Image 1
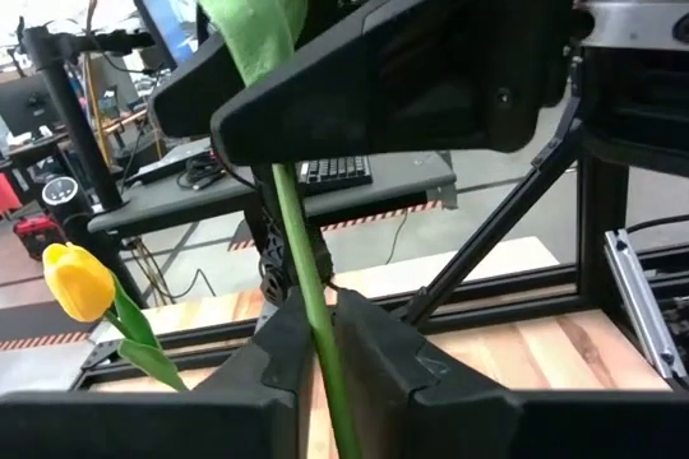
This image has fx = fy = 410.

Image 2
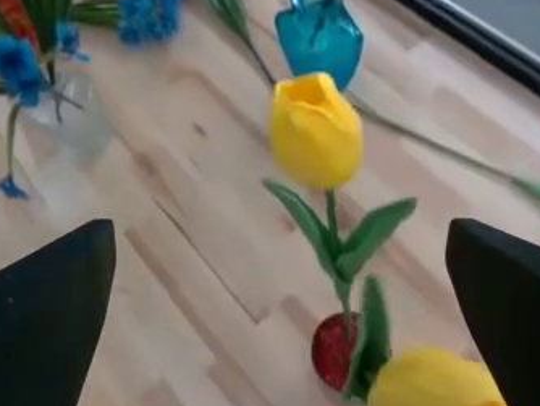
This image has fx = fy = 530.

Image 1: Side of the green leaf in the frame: left.
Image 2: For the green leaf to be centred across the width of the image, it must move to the left.
